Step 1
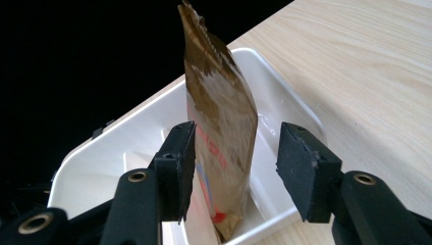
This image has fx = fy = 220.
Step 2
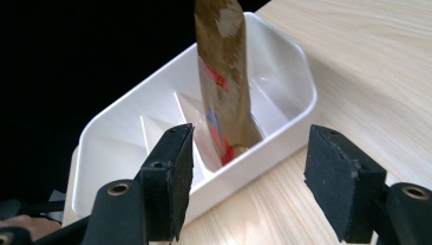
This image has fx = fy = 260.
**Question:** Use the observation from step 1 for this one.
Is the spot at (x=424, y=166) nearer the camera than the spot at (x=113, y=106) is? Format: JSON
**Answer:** {"answer": true}

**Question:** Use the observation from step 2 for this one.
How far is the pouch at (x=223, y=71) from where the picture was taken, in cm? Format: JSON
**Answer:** {"answer_cm": 20.7}

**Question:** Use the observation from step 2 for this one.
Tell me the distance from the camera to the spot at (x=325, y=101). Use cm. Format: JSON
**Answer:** {"answer_cm": 26.8}

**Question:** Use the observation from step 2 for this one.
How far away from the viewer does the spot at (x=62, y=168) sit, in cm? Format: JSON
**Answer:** {"answer_cm": 127.1}

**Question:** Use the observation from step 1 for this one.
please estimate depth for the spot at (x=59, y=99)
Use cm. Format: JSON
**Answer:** {"answer_cm": 94.7}

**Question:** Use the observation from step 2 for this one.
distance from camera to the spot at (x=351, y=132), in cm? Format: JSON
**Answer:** {"answer_cm": 23.3}

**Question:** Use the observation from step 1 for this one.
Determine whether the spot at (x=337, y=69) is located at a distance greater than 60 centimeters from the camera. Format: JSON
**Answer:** {"answer": false}

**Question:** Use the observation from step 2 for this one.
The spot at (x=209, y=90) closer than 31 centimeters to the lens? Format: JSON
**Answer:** {"answer": true}

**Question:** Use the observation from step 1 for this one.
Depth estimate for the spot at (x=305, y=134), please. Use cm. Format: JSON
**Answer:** {"answer_cm": 8.9}

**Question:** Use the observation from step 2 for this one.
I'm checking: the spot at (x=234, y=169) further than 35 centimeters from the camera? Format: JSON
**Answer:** {"answer": false}

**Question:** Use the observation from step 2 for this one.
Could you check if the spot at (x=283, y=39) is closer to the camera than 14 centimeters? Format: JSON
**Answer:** {"answer": false}

